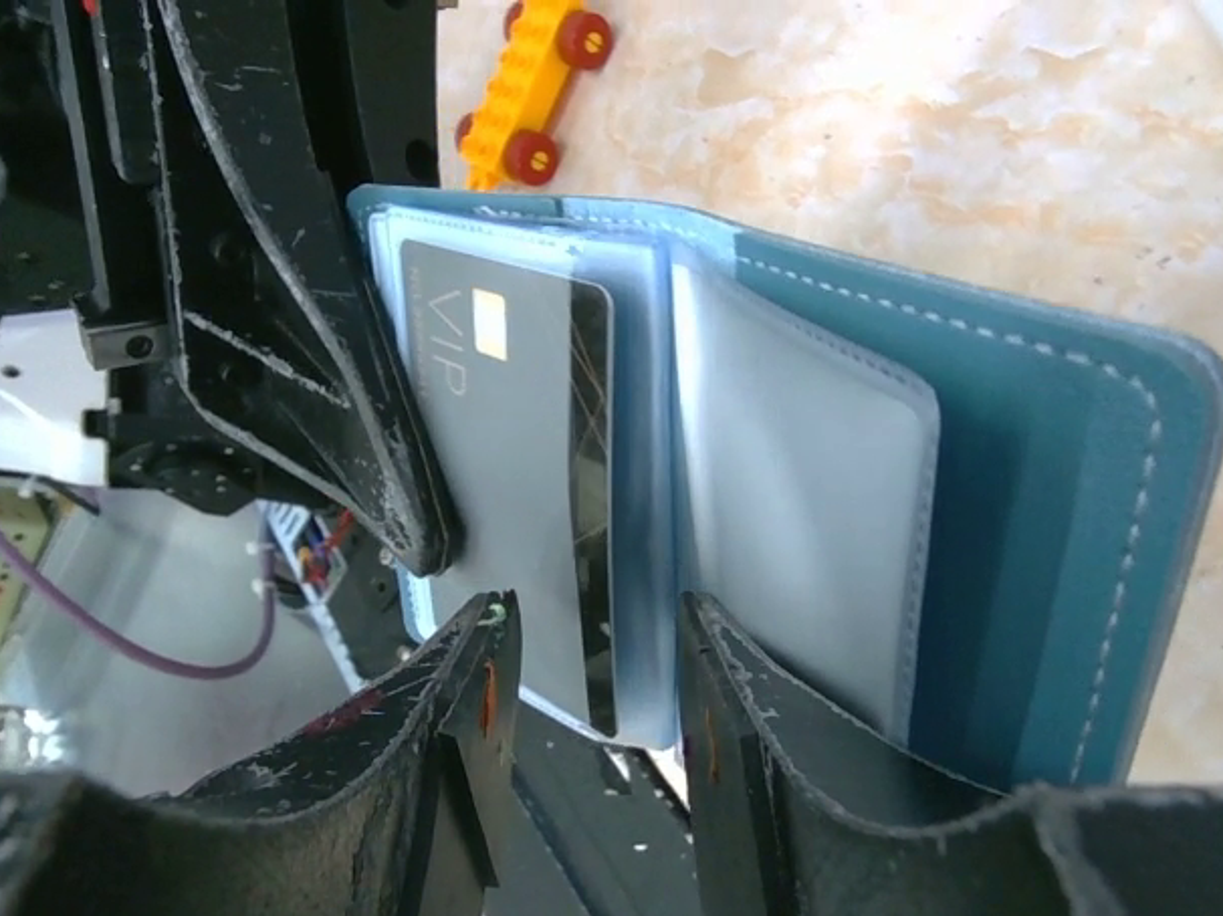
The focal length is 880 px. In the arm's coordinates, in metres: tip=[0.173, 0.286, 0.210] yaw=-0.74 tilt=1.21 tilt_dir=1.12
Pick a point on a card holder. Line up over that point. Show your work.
Card holder: pixel (1012, 465)
Going straight down, the gripper lands at: (592, 610)
Offset right in the picture ≈ 0.072 m
Offset up in the picture ≈ 0.010 m
Picture right, in the arm's axes = (cos(yaw), sin(yaw)) = (cos(-0.74), sin(-0.74)) = (0.738, -0.674)
Picture up, in the arm's axes = (-sin(yaw), cos(yaw)) = (0.674, 0.738)
Move = offset right × picture right + offset up × picture up = 0.072 × (0.738, -0.674) + 0.010 × (0.674, 0.738) = (0.060, -0.041) m
Target = tip + move = (0.173, 0.286) + (0.060, -0.041) = (0.233, 0.245) m
Length of the move = √(0.060² + (-0.041)²) = 0.073 m
Lined up to begin with (within 0.02 m)? 0.073 ≥ 0.02, so no
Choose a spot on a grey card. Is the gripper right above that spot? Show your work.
Grey card: pixel (517, 465)
Going straight down, the gripper lands at: (592, 610)
Offset right in the picture ≈ -0.008 m
Offset up in the picture ≈ 0.025 m
Picture right, in the arm's axes = (cos(yaw), sin(yaw)) = (cos(-0.74), sin(-0.74)) = (0.738, -0.674)
Picture up, in the arm's axes = (-sin(yaw), cos(yaw)) = (0.674, 0.738)
Move = offset right × picture right + offset up × picture up = -0.008 × (0.738, -0.674) + 0.025 × (0.674, 0.738) = (0.011, 0.024) m
Target = tip + move = (0.173, 0.286) + (0.011, 0.024) = (0.184, 0.310) m
Length of the move = √(0.011² + 0.024²) = 0.026 m
Lined up (within 0.02 m)? 0.026 ≥ 0.02, so no
